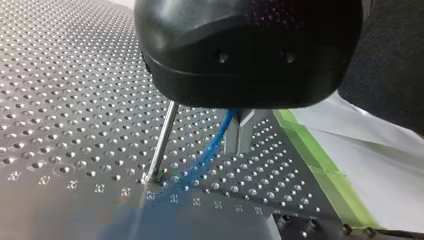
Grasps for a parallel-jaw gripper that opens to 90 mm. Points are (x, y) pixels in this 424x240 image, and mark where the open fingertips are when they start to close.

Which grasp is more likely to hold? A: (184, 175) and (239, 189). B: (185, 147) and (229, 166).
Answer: B

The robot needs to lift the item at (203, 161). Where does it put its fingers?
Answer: [[193, 152], [217, 166]]

